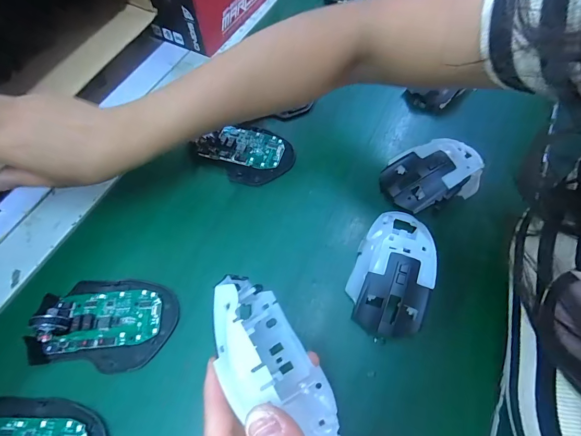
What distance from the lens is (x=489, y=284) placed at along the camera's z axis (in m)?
0.30

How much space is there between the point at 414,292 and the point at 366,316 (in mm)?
45

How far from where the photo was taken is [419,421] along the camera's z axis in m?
0.27

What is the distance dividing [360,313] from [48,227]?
0.31 meters

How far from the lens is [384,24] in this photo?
10.15 inches

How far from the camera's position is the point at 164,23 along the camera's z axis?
42.1cm

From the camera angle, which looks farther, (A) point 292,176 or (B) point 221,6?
(B) point 221,6

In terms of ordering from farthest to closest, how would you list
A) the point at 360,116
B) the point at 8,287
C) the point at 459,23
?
1. the point at 360,116
2. the point at 8,287
3. the point at 459,23

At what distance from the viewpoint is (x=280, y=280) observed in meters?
0.32

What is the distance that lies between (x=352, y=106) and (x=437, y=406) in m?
0.32

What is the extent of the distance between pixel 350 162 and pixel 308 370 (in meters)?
0.23

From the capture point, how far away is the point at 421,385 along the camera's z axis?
276 millimetres

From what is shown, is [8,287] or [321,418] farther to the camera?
[8,287]

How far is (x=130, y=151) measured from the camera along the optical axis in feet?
0.91

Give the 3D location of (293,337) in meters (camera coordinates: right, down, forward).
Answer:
(0.002, 0.079, 0.215)

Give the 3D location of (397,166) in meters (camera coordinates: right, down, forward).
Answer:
(0.110, -0.053, 0.333)

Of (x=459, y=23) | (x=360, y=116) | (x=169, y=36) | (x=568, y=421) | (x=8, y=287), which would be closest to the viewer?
(x=568, y=421)

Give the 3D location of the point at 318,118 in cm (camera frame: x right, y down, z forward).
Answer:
(3.3, -11.6, 38.0)

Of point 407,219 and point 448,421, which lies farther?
point 407,219

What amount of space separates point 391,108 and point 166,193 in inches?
10.84

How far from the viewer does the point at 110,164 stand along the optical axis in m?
0.28

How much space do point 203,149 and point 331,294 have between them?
203mm

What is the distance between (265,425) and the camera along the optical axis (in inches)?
5.52
